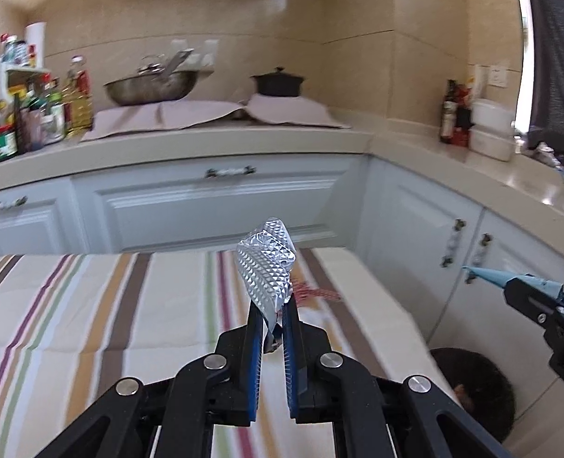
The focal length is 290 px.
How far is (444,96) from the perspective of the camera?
886 millimetres

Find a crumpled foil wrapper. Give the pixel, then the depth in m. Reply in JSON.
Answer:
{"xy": [266, 270], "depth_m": 0.125}

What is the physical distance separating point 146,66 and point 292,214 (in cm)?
64.6

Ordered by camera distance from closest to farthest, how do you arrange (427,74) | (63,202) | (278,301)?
(278,301)
(63,202)
(427,74)

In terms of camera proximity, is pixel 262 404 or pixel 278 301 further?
pixel 262 404

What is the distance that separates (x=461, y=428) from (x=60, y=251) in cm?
80.4

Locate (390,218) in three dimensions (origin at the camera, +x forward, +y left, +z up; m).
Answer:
(0.766, -0.309, 0.032)

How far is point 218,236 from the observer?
73.9 cm

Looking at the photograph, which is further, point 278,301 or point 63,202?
point 63,202

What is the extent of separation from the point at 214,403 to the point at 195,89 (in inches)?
46.97

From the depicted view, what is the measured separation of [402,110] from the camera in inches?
33.47

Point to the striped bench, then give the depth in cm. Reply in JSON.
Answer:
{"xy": [82, 318], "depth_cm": 30.0}

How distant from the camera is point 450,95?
2.564 ft

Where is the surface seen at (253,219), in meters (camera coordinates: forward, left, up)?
(0.756, 0.076, 0.027)

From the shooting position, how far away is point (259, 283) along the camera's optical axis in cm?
11.9

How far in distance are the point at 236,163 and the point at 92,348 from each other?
0.52 metres

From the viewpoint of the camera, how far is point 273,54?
3.522 feet

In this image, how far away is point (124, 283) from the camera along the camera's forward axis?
0.38m

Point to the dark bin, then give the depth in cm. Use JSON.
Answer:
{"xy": [479, 392], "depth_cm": 43.9}

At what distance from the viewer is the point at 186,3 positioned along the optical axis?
840 millimetres
